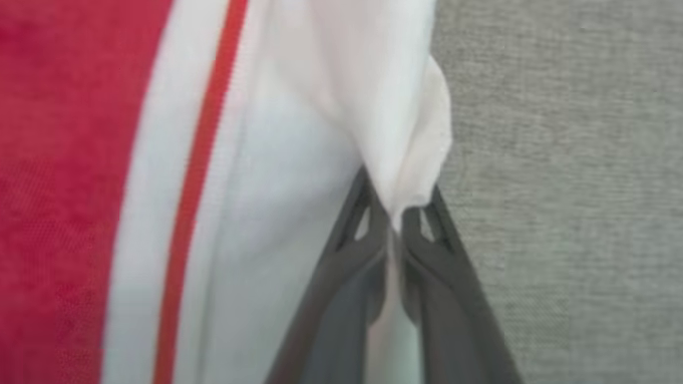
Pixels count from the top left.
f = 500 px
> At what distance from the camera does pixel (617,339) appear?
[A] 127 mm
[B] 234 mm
[A]
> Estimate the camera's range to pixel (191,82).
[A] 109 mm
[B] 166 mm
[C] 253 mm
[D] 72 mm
[A]
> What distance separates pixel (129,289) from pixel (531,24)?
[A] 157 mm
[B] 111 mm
[B]
